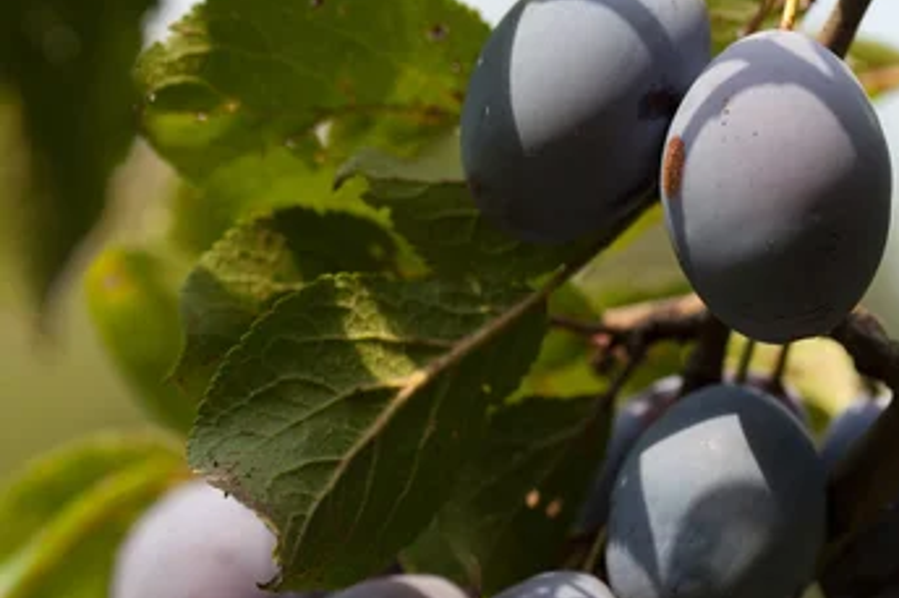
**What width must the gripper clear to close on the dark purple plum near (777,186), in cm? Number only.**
3.0

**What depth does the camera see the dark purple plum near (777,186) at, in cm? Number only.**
37.7

